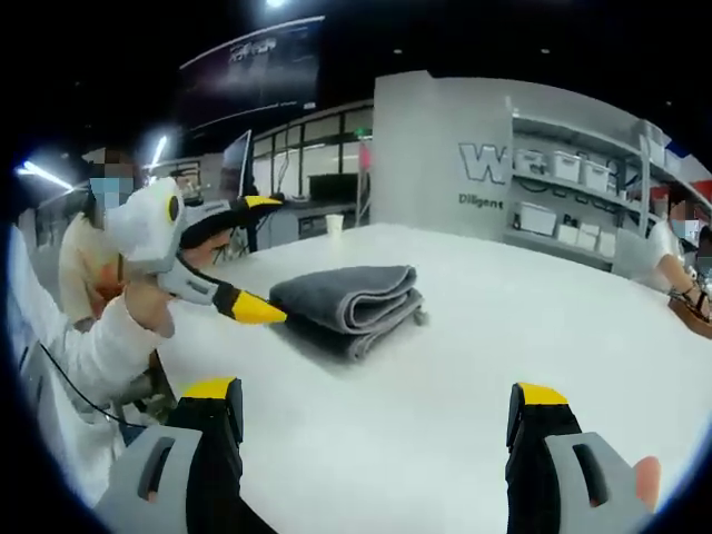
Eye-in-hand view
[request] Checking: how far is the white cup near (335, 224) from my camera right now in cm? Tell me briefly.
[reply] About 88.9 centimetres from the camera.
[request] Work out how far the towel near (352, 298) is from the camera's viewpoint. Measure in cm. Tell me briefly.
[reply] It's roughly 25.8 centimetres from the lens.
[request] So how far is the towel near (352, 298) from the spot at pixel (404, 396) in cm? Tell me briefly.
[reply] Just about 12.1 centimetres.
[request] How far would I have to move to get from the white cup near (335, 224) to the spot at pixel (365, 432) in a straight line in cm? Tell me briefly.
[reply] Straight line: 80.0 centimetres.
